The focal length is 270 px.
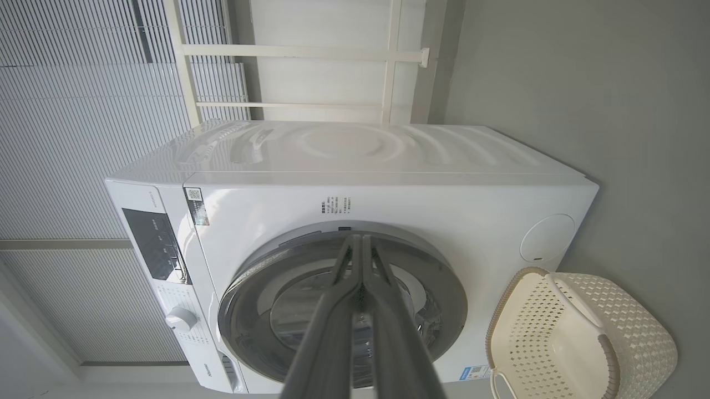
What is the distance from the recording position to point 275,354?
0.566 meters
